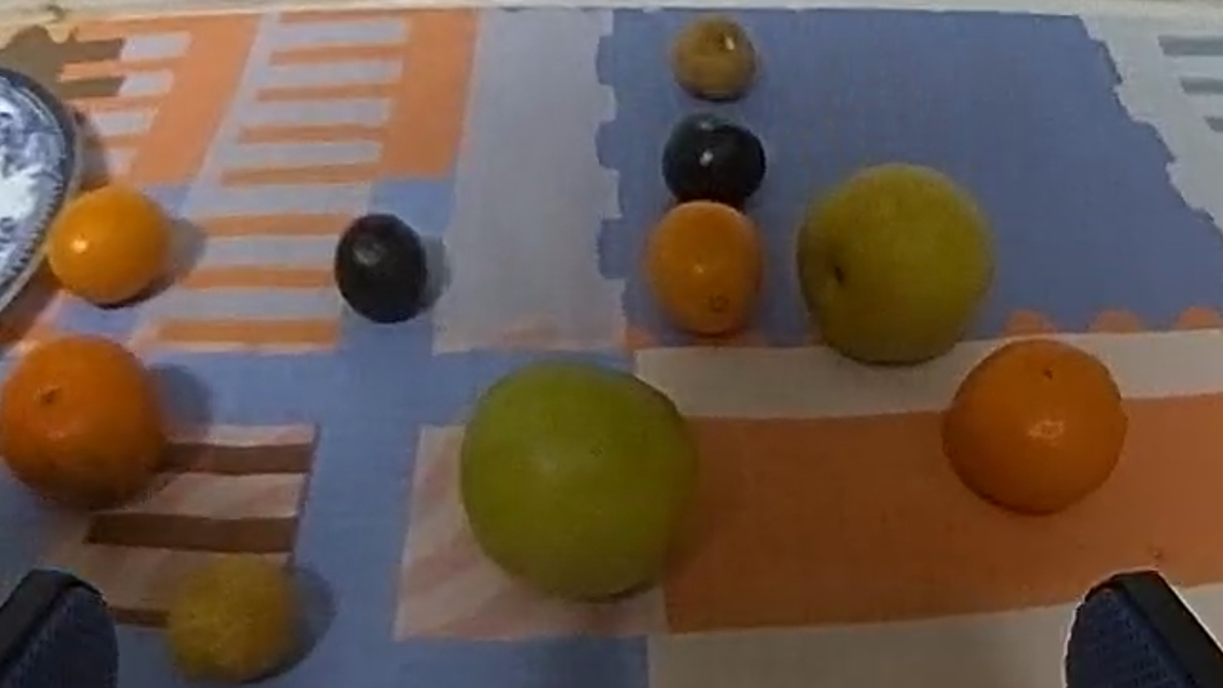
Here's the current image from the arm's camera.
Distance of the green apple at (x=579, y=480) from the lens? 21.8 cm
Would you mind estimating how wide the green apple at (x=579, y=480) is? 4.7 cm
